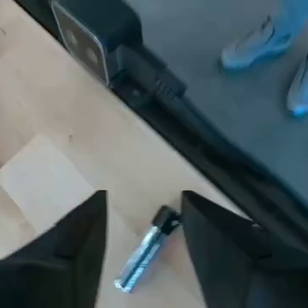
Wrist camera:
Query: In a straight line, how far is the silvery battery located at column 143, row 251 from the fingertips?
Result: Around 56 mm
